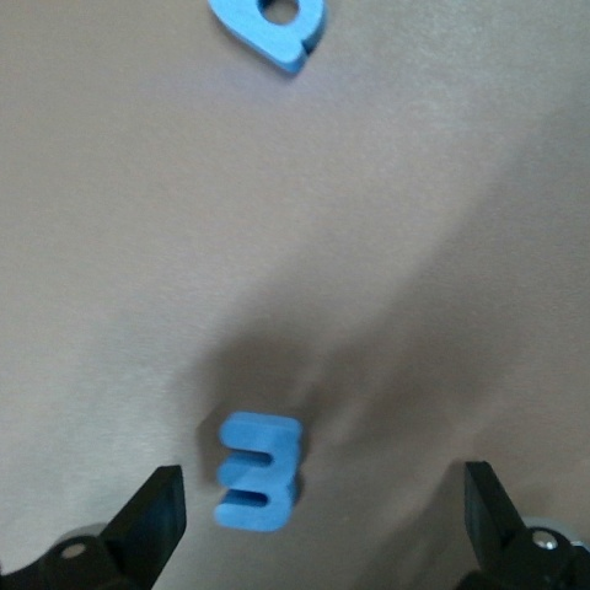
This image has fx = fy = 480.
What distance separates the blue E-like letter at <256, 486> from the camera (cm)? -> 14.7 cm.
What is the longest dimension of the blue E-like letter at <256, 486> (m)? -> 0.038 m.
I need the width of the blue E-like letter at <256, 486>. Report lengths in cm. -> 2.5 cm.
